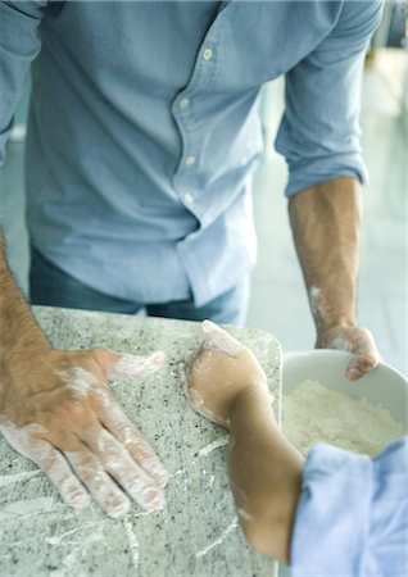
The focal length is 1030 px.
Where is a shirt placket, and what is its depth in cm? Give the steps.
Location: (193, 122)
Edges: (187, 209), (218, 14)
Apparent span = √((218 - 187)² + (209 - 14)²) = 197 px
Real span ≈ 30.3 cm
Depth = focal length · real span / apparent span = 1030 · 30.3 / 197 = 158.4 cm
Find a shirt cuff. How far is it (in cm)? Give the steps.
Location: (325, 172)
Edges: (289, 178), (363, 164)
Apparent span = √((363 - 289)² + (178 - 164)²) = 75 px
Real span ≈ 12.6 cm
Depth = focal length · real span / apparent span = 1030 · 12.6 / 75 = 173.0 cm
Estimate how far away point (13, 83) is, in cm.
142.4
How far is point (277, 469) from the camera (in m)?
1.19
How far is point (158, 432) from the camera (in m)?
1.30
